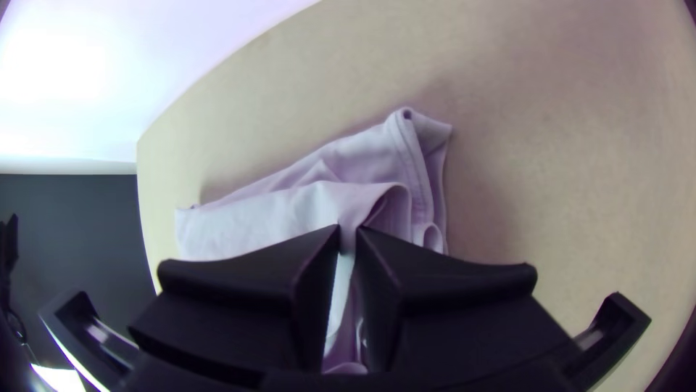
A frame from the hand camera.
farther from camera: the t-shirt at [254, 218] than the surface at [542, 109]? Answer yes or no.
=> Yes
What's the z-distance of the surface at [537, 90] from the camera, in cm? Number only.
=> 11
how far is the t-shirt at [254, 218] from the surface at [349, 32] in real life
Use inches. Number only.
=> 6
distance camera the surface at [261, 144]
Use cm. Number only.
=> 22
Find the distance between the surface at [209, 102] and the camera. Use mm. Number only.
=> 279
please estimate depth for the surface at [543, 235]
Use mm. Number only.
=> 109
